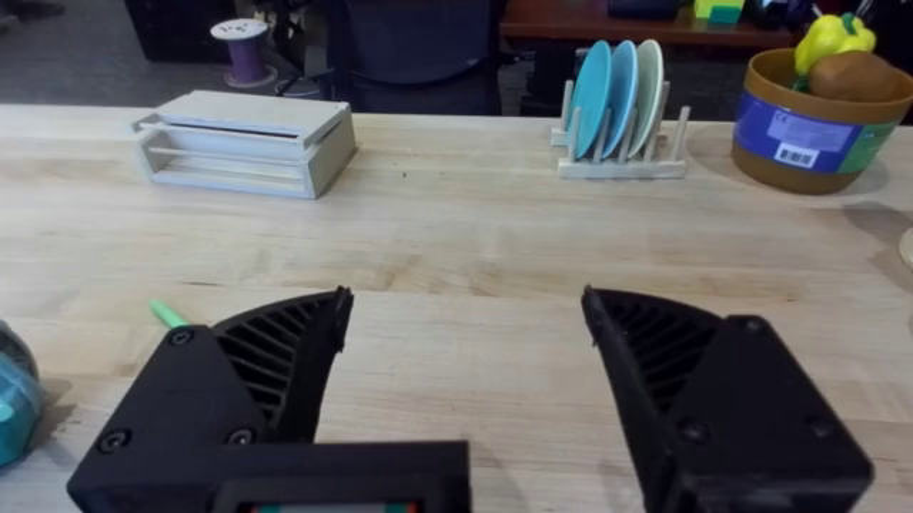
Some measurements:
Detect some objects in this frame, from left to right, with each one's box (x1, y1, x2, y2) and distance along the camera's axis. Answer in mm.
- white wooden box: [133, 91, 357, 200], 513 mm
- green marker: [150, 299, 188, 329], 378 mm
- black office chair: [321, 0, 504, 115], 1395 mm
- wooden dish rack: [551, 80, 690, 180], 529 mm
- blue plate: [565, 41, 612, 158], 503 mm
- blue plate: [602, 41, 638, 158], 479 mm
- white plate: [628, 40, 665, 158], 471 mm
- brown plastic pot: [732, 48, 913, 194], 543 mm
- yellow bell pepper: [795, 13, 876, 77], 485 mm
- brown potato: [809, 51, 899, 103], 466 mm

